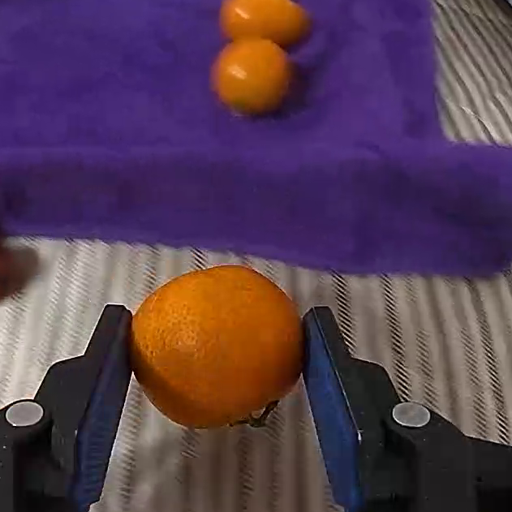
**Teleop here, how wide is the large orange at [218, 337] so I can set the jaws?**
3.8 cm

**Depth reading at the large orange at [218, 337]?**
10.1 cm

